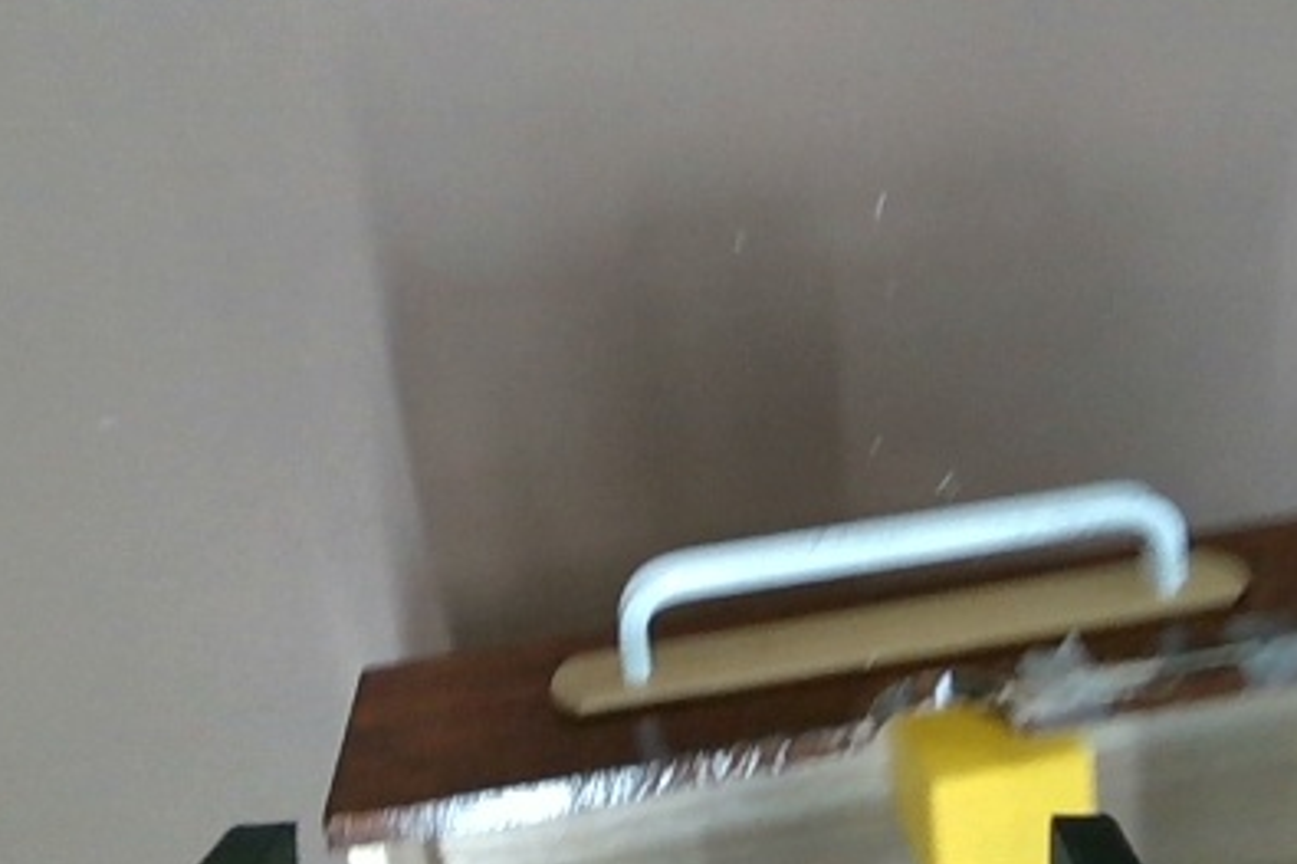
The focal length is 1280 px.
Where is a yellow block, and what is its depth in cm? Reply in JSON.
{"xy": [983, 790], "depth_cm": 34.5}
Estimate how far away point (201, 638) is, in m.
0.48
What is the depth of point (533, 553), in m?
0.50
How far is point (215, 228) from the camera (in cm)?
43.8
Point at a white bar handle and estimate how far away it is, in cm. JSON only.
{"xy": [1026, 520], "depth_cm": 35.9}
